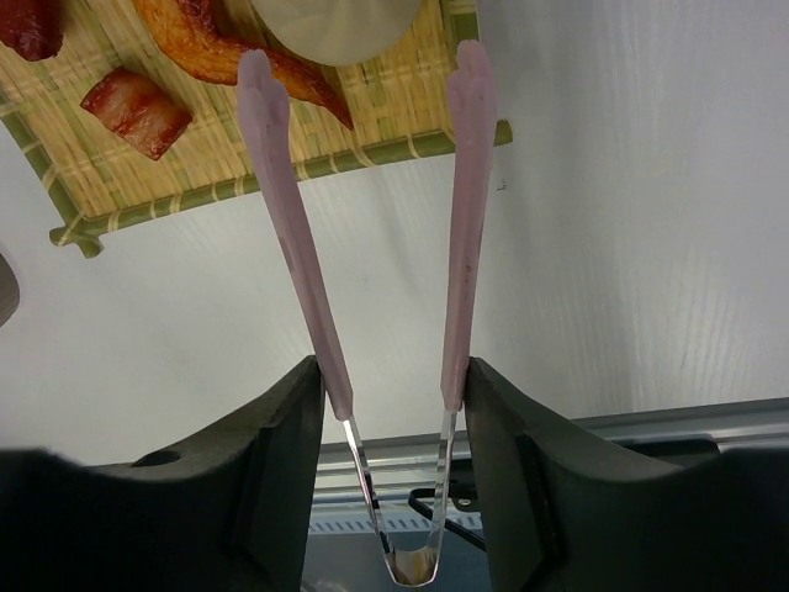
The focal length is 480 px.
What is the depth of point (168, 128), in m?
0.196
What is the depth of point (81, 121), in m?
0.213
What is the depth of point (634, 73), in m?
0.184
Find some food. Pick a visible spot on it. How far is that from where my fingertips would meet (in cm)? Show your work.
Where the fingertips would meet: at (393, 364), depth ~ 14.9 cm
Food: at (132, 107), depth ~ 19.1 cm
Ahead = object depth - fingertip depth = 19.1 - 14.9 = 4.2 cm
Right of the fingertips ~ -10.5 cm
Down from the fingertips ~ -9.7 cm
Straight-line distance = sqrt(ahead**2 + right**2 + down**2) = sqrt(4.2**2 + (-10.5)**2 + (-9.7)**2) = 14.9 cm
